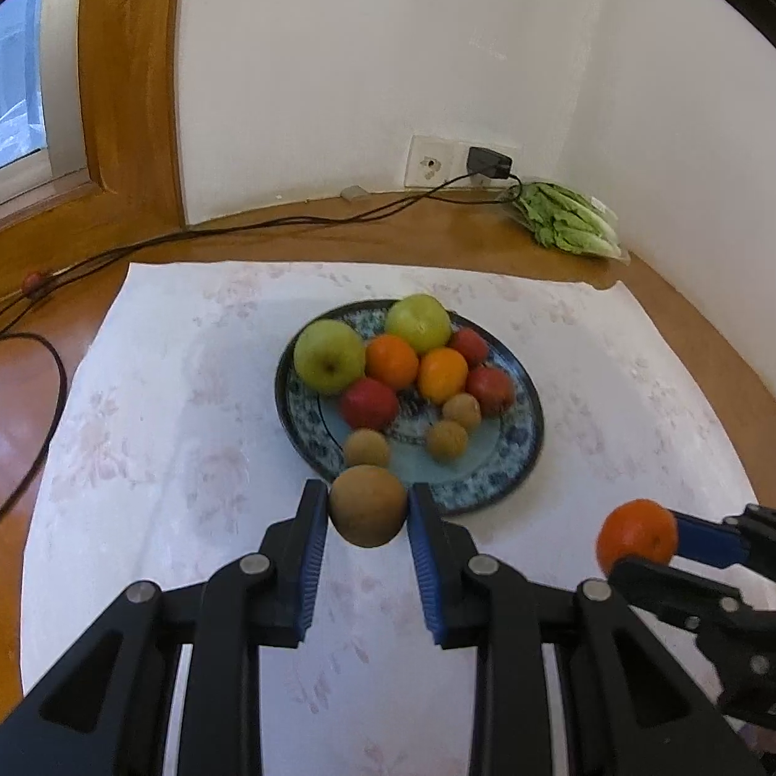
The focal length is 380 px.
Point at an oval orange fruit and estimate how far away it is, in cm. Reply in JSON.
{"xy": [442, 375], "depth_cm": 23.2}
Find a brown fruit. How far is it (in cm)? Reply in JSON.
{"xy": [366, 501], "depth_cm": 10.9}
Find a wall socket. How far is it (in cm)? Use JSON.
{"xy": [435, 160], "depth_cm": 50.8}
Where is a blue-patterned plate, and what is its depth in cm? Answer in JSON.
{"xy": [497, 462], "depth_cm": 22.1}
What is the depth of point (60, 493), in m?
0.167
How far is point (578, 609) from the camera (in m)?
0.062
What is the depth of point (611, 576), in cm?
10.3
